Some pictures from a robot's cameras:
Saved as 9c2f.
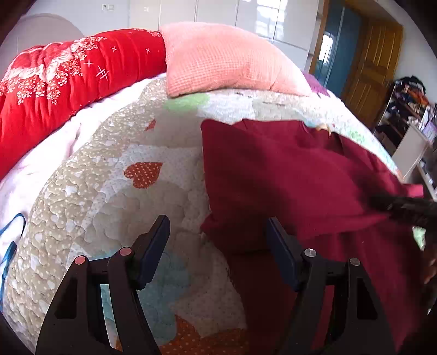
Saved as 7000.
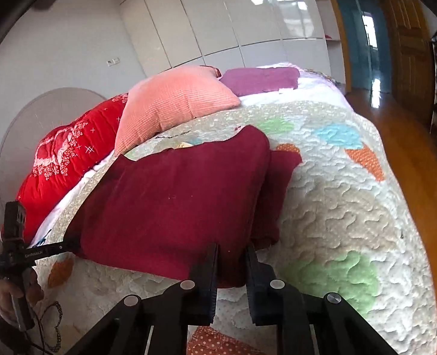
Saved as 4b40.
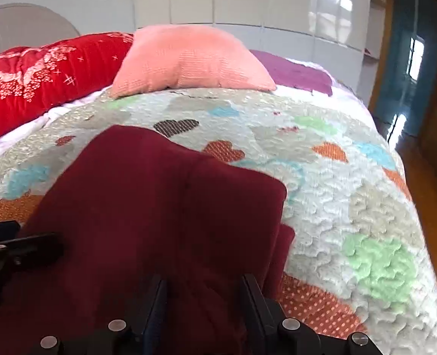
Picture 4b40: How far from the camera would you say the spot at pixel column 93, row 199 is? 0.155 meters
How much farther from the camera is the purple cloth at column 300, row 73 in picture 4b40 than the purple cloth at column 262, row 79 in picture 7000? 0.100 meters
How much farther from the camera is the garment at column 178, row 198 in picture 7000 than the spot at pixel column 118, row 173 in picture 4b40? 0.039 meters
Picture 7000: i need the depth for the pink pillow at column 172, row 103 0.491 meters
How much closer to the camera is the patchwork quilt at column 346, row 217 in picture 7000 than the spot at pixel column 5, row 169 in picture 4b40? 0.140 meters
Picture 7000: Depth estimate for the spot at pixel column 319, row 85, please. 0.540 meters
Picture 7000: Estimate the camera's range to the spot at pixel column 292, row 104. 0.426 meters
